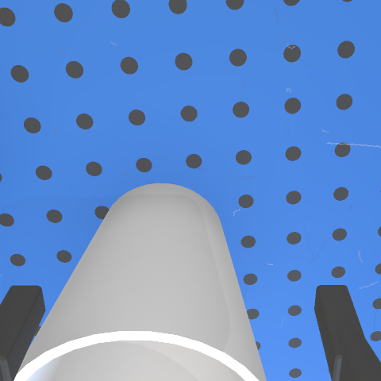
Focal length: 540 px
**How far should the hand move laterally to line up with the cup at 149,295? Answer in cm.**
Left by 1 cm

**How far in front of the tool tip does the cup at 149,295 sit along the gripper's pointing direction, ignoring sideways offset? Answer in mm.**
About 15 mm

